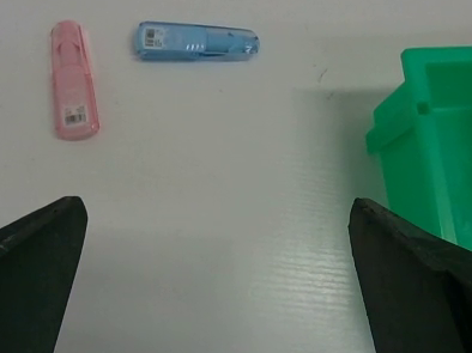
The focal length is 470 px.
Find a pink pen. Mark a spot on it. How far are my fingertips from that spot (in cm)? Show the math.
Where the fingertips would meet: at (214, 207), depth ≈ 14.9 cm
Pink pen: at (77, 120), depth ≈ 29.8 cm
Ahead = object depth - fingertip depth = 29.8 - 14.9 = 14.9 cm
Right of the fingertips ≈ -9.4 cm
Down from the fingertips ≈ -3.9 cm
Total distance = √(ahead² + right² + down²) = √(14.9² + (-9.4)² + (-3.9)²) = 18.0 cm
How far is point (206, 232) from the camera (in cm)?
29.6
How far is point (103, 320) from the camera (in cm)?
27.9
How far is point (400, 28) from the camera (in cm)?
34.3
